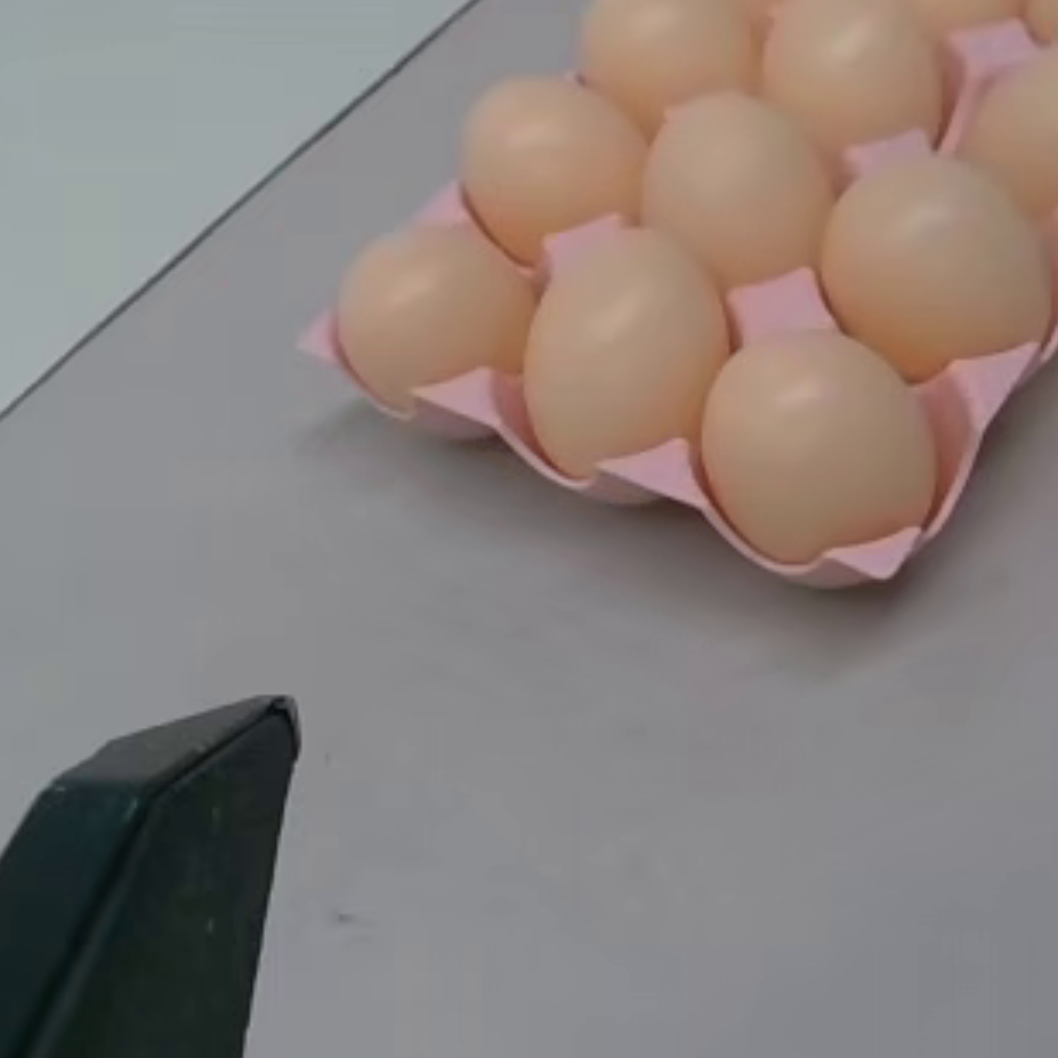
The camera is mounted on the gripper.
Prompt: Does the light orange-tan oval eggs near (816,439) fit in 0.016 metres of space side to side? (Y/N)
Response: N

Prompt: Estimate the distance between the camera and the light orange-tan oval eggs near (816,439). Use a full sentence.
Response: From the lens, the light orange-tan oval eggs near (816,439) are about 0.220 metres away.

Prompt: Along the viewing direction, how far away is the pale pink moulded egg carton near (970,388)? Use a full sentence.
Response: The estimated depth of the pale pink moulded egg carton near (970,388) from the camera is 0.229 metres.

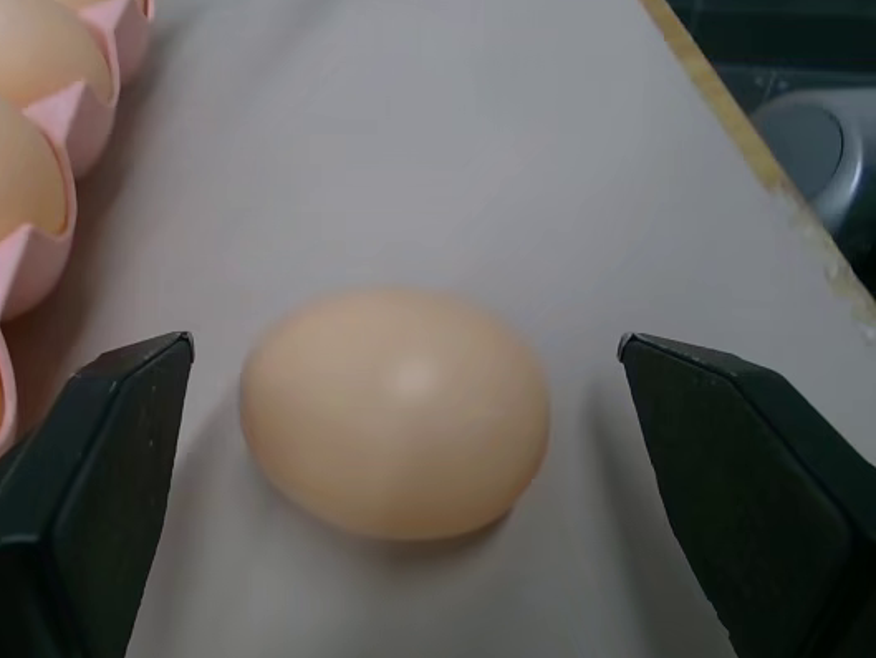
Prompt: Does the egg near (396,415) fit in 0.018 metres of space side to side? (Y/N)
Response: N

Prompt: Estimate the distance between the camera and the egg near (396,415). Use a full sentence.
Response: From the lens, the egg near (396,415) is about 0.081 metres away.

